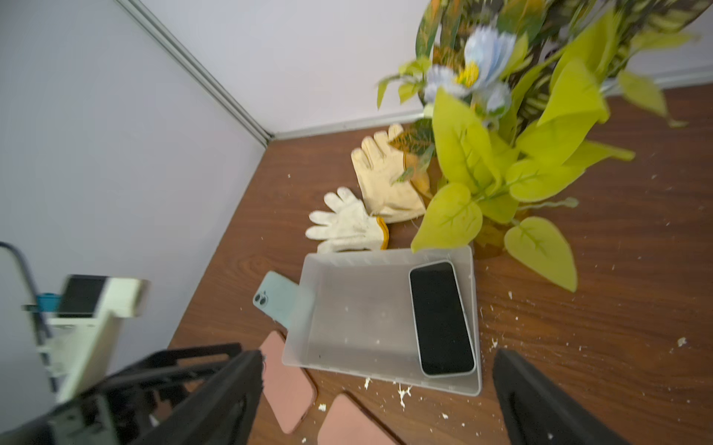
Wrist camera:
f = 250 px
Please report how much more distance separates the camera from the surface at (82, 102) than from the surface at (638, 43). Round it. Answer: About 29 cm
What distance separates the surface at (468, 386) from the camera? Round it. Answer: About 32 cm
How far away from the viewer does the surface at (210, 48) sit? Round it. Answer: About 59 cm
Find how much deeper the surface at (99, 23) is than the surface at (379, 345) in this image. Round it. Answer: About 9 cm
Compute the depth of the surface at (435, 403) in camera coordinates. Round it. Answer: About 34 cm
What is the Euclidean distance between the surface at (468, 386) and the surface at (82, 102)? Round it. Answer: About 82 cm
